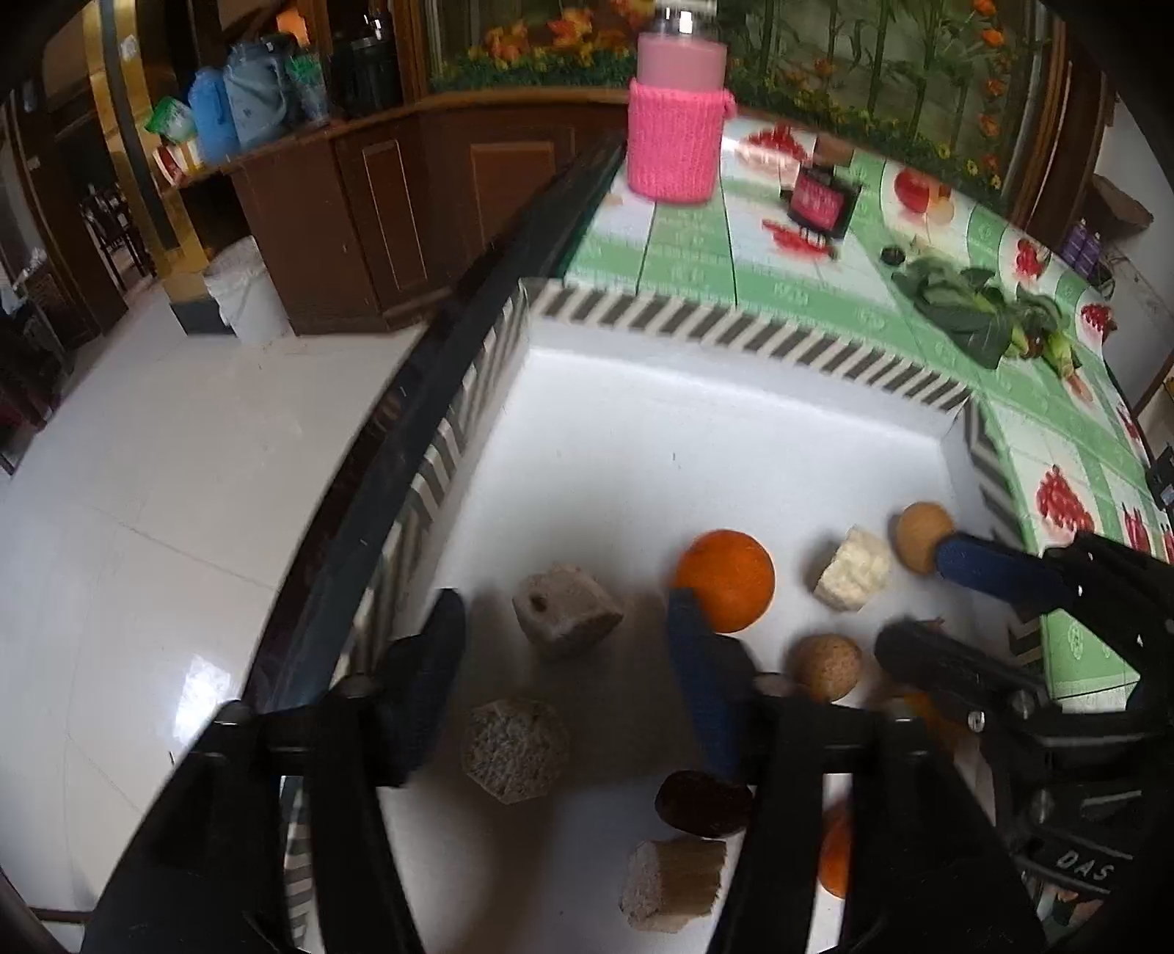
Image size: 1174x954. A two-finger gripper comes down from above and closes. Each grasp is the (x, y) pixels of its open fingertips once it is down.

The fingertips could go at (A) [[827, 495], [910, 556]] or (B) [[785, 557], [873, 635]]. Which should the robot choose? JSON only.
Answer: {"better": "B", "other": "misses"}

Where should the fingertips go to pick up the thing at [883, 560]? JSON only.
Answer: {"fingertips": [[806, 531], [872, 634]]}

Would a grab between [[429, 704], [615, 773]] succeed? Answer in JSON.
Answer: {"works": true}

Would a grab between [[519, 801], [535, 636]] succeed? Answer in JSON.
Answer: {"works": false, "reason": "blocked"}

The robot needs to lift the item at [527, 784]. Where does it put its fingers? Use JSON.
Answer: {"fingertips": [[425, 727], [614, 765]]}

